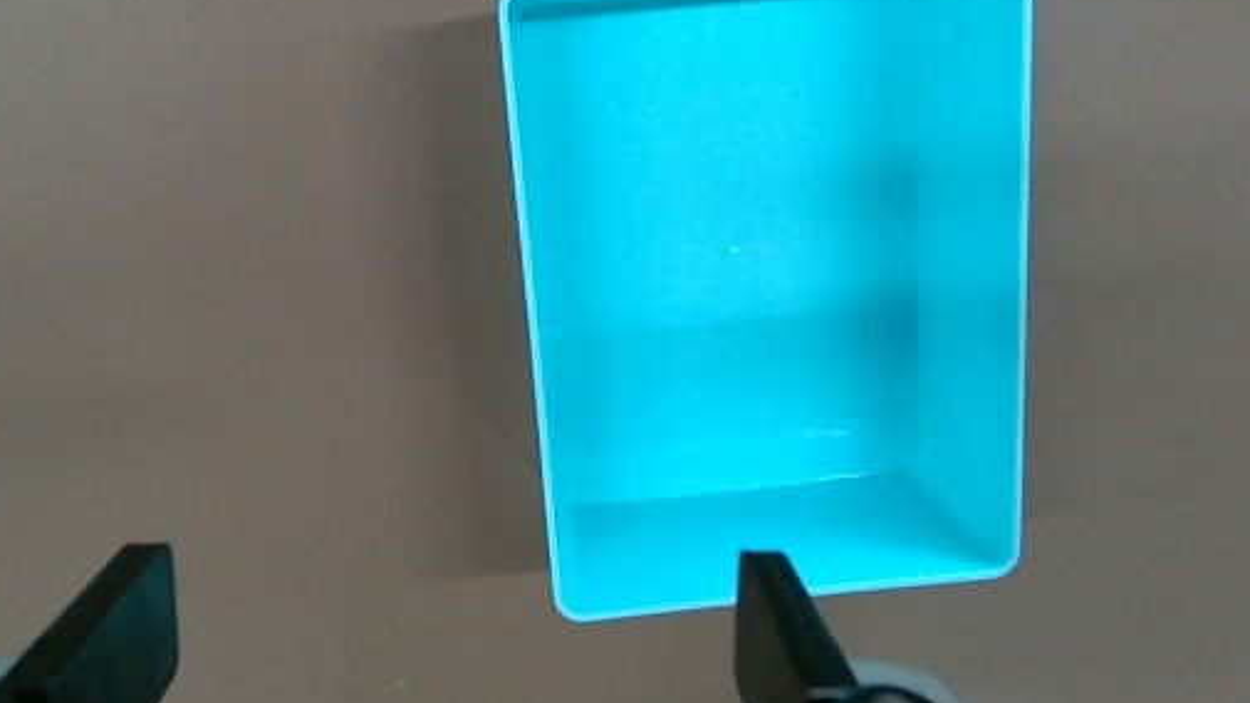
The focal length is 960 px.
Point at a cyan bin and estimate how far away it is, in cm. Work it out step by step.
Pixel: (530, 271)
Endpoints: (529, 302), (1024, 256)
Apparent size = √((1024 − 529)² + (302 − 256)²) = 497 px
Physical size ≈ 25.6 cm
Distance = focal length × physical size / apparent size = 960 × 25.6 / 497 = 49.4 cm
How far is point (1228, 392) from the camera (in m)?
0.577
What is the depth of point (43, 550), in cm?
57.5
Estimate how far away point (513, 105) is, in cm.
44.0
